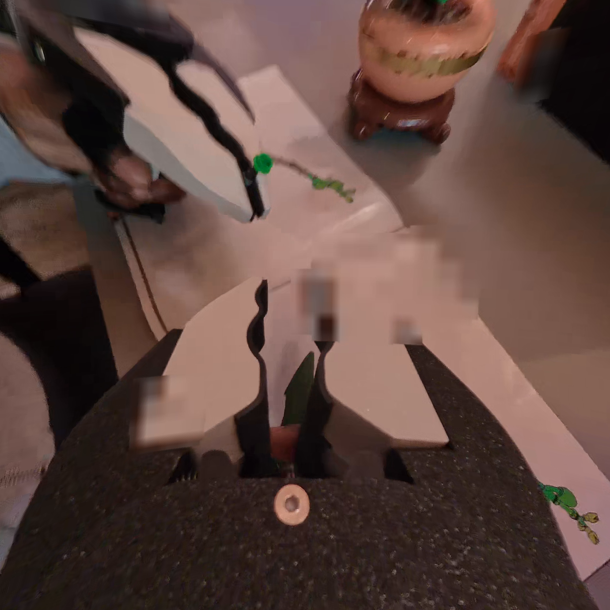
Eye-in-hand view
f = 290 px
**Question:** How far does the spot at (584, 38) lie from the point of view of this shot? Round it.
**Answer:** 21cm

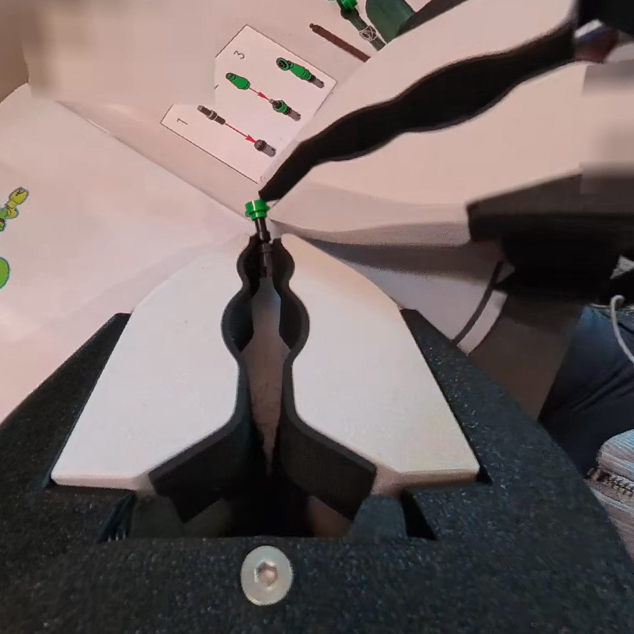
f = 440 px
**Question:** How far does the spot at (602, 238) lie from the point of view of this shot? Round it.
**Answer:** 10cm

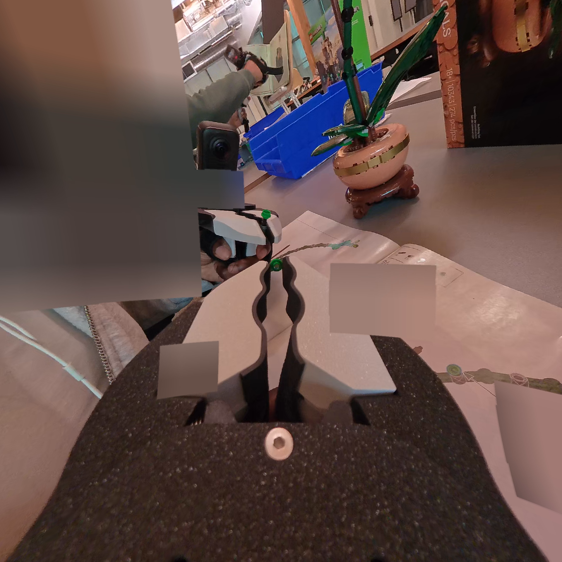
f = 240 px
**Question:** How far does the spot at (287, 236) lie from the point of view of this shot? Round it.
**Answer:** 35cm

